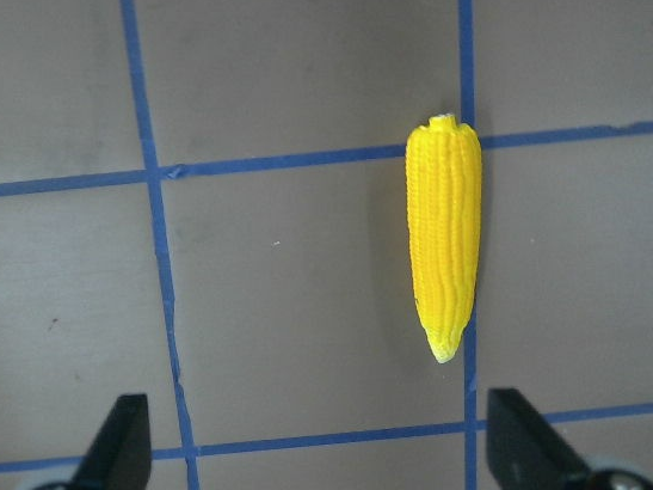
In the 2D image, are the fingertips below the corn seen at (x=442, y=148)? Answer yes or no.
Yes

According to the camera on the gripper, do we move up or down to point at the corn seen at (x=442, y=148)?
up

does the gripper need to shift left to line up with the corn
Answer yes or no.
No

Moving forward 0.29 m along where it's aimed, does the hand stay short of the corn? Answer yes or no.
No

